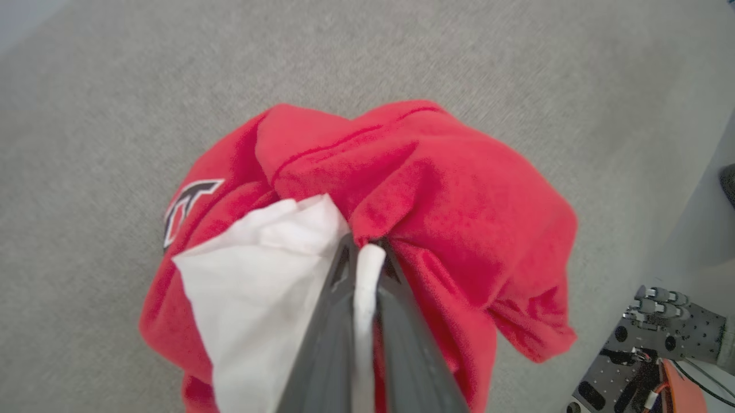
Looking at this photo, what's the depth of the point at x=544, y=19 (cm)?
That's 22.2 cm.
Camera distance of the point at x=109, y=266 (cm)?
15.8 cm from the camera.
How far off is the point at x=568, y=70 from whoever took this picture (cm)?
Approximately 22.1 cm.
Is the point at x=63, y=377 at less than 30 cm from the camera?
Yes
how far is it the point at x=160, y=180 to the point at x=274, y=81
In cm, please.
Around 9.5 cm.
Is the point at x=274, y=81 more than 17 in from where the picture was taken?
No
